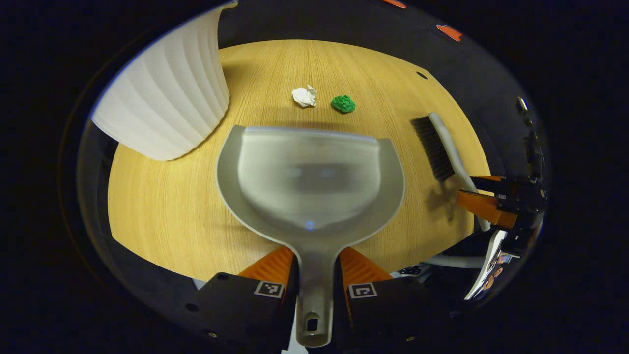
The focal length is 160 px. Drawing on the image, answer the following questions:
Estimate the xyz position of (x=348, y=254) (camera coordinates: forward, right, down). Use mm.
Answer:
(113, 28, 70)

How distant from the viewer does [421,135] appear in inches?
9.11

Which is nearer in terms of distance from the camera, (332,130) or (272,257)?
(272,257)

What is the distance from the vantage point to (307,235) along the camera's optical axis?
5.52 inches

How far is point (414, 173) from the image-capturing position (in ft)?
0.673

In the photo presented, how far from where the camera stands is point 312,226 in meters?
0.156

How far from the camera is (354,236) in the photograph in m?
0.130

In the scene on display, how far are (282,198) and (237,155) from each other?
7.6 centimetres

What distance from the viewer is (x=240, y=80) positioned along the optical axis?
0.199 meters

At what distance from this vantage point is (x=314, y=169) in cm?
17.6

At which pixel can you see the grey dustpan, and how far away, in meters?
(310, 177), 0.174 meters

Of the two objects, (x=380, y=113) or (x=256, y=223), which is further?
(x=380, y=113)

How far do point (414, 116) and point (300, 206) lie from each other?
0.292m

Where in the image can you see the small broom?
(442, 145)

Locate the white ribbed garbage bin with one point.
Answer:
(167,103)

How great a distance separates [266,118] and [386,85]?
27.7 centimetres

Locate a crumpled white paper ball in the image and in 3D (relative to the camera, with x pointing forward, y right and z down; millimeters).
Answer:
[304,96], at (184, -12, -129)

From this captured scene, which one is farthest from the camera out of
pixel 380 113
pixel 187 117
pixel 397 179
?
pixel 380 113

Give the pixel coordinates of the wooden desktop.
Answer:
[162,206]

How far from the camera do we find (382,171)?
180 mm

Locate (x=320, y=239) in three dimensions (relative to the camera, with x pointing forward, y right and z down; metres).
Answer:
(0.133, 0.006, 0.061)

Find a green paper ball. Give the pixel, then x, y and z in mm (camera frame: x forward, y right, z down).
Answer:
(343, 103), at (192, 41, -120)

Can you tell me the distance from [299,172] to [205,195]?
0.115m
